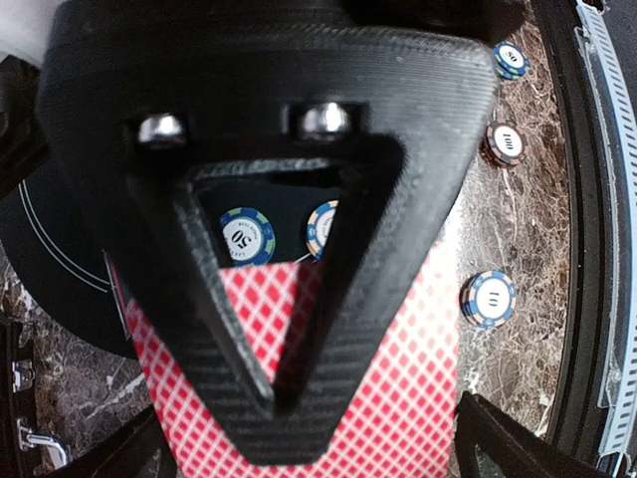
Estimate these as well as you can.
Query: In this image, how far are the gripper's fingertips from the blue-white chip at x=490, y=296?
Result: 175 millimeters
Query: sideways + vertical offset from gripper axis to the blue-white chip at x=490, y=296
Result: right: 123 millimeters, down: 36 millimeters
